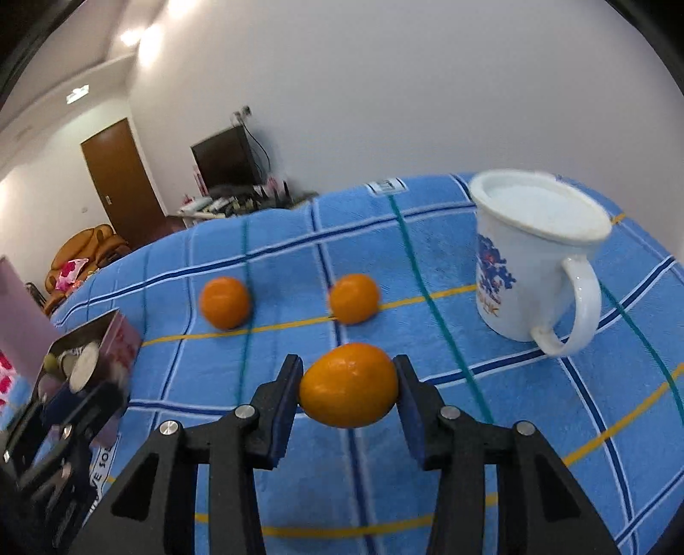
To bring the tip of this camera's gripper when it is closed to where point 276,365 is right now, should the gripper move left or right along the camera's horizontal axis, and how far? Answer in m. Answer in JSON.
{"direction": "left", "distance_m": 0.052}

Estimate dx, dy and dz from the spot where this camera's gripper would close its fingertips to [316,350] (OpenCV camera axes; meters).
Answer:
(-0.023, 0.005, 0.062)

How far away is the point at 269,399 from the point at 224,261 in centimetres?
21.1

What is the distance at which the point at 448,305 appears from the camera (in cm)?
20.1

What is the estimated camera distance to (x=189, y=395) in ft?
0.564

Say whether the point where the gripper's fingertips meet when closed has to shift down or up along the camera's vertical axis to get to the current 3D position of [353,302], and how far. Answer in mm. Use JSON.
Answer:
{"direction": "up", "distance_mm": 31}

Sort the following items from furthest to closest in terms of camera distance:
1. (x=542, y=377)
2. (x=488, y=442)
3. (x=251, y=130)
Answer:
1. (x=251, y=130)
2. (x=542, y=377)
3. (x=488, y=442)

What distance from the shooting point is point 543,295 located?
0.123 m

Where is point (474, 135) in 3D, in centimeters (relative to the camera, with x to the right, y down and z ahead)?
(50.3, -61.7, 79.5)

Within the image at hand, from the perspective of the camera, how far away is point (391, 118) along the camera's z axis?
939 millimetres

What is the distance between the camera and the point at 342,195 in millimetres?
254

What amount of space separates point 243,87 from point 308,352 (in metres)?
1.811

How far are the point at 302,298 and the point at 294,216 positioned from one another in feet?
0.278

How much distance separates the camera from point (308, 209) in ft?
0.829

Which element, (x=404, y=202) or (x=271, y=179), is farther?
(x=271, y=179)

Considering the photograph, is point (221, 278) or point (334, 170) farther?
point (334, 170)

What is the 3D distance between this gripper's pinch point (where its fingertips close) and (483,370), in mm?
92

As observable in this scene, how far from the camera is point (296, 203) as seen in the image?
1.391 meters

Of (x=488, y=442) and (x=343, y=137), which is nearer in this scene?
(x=488, y=442)

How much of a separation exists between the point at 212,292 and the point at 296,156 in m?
1.429

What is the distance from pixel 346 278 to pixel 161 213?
4622 millimetres

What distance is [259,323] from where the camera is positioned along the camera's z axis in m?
0.224

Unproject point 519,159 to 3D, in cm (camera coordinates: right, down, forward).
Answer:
(66.4, -51.7, 74.1)

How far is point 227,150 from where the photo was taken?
4.800 ft

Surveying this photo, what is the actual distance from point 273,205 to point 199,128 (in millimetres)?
1348

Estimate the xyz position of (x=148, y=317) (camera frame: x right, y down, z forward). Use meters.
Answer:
(-0.240, 0.028, 0.254)

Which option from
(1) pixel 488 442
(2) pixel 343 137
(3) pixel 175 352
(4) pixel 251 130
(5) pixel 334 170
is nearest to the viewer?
(1) pixel 488 442
